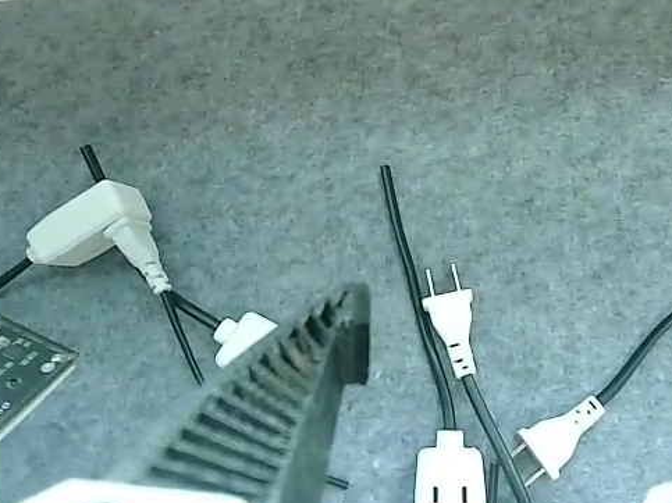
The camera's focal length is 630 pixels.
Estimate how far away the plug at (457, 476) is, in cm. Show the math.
Actual span ≈ 2.8 cm
Opposite edges: (416, 476), (483, 476)
Span in pixels = 483 - 416 = 67 px
Depth = focal length × actual span / span in pixels = 630 × 2.8 / 67 = 26.3 cm
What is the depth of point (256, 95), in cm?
35.1
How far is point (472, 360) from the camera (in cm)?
28.8
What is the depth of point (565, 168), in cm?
32.0
